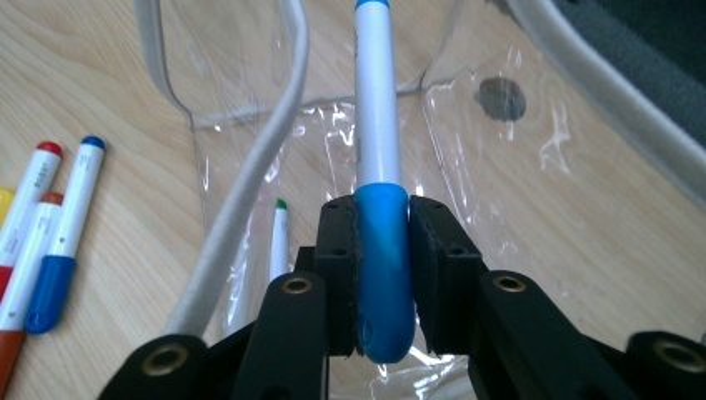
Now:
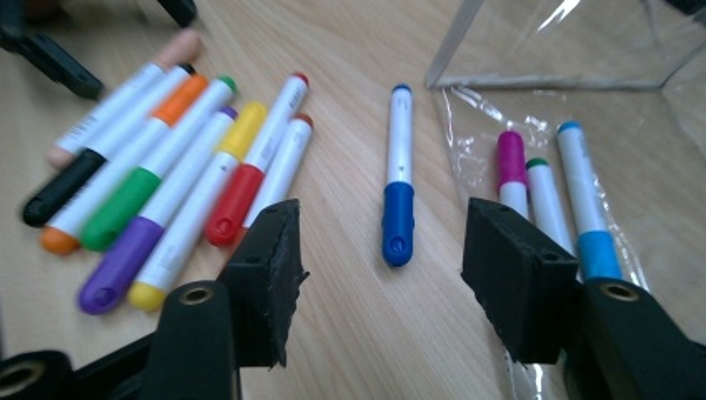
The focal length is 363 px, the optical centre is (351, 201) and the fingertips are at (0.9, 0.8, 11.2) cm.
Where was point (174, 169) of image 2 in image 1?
out of view
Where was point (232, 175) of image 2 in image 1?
out of view
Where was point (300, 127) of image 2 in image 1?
[45, 210]
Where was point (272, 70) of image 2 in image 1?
[25, 133]
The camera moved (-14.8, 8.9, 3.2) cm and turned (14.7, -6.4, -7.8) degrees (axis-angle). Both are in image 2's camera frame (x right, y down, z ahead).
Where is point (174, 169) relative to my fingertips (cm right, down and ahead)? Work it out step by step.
Match in image 1: out of view, so can't triangulate
Depth ≈ 20.0 cm
Right of the camera ≈ -9.9 cm
Down from the camera ≈ -1.8 cm
Offset = (right, down, depth) - fingertips = (-9.9, -1.8, 20.0) - (0.9, 0.8, 11.2) = (-10.8, -2.6, 8.8) cm
Between the fingers? no
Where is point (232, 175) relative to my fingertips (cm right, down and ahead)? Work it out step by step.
Match in image 1: out of view, so can't triangulate
Depth ≈ 20.0 cm
Right of the camera = (x - centre x) · depth / focal length = (232 - 351) · 20.0 / 363 = -6.6 cm
Down from the camera = (y - centre y) · depth / focal length = (175 - 201) · 20.0 / 363 = -1.4 cm
Offset = (right, down, depth) - fingertips = (-6.6, -1.4, 20.0) - (0.9, 0.8, 11.2) = (-7.5, -2.2, 8.8) cm
Between the fingers? no
